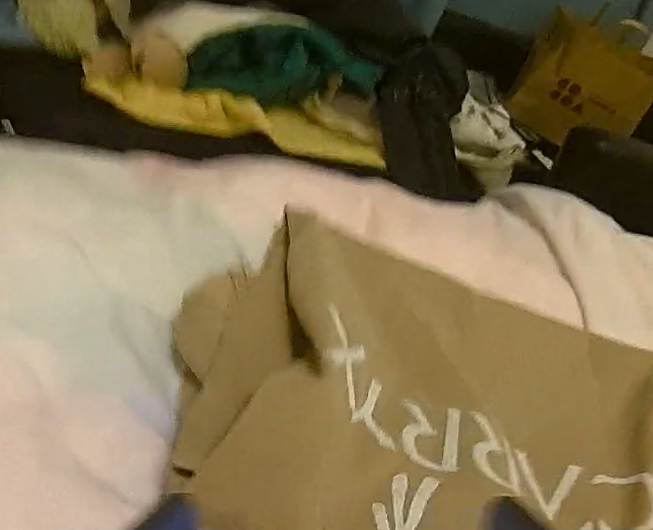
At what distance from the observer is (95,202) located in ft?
1.248

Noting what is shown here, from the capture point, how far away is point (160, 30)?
975 millimetres

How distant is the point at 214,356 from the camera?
291mm

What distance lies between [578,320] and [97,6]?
3.054 ft

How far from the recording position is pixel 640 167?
3.420 feet

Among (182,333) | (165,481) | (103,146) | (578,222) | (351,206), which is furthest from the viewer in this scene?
(103,146)

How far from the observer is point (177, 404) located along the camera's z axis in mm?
284

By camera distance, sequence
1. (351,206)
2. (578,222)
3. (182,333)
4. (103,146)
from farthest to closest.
(103,146) > (578,222) > (351,206) > (182,333)

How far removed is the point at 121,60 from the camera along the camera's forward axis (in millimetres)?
1005

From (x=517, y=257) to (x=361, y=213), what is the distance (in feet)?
0.409

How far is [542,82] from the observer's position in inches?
59.13

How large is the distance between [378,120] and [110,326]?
858 mm

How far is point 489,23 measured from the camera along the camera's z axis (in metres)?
1.629

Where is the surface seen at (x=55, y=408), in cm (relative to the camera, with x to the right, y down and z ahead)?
(-10.7, 5.5, 25.8)

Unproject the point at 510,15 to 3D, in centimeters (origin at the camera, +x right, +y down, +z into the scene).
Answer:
(45.3, -63.4, 164.1)

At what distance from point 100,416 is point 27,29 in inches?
39.26

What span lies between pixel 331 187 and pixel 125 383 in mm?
247

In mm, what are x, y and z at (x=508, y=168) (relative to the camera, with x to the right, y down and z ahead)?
(325, -177, 1226)

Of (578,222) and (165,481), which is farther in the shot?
(578,222)

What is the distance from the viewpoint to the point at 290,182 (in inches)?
18.73

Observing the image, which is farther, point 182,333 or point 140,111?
point 140,111

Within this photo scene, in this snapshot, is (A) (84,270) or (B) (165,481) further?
(A) (84,270)
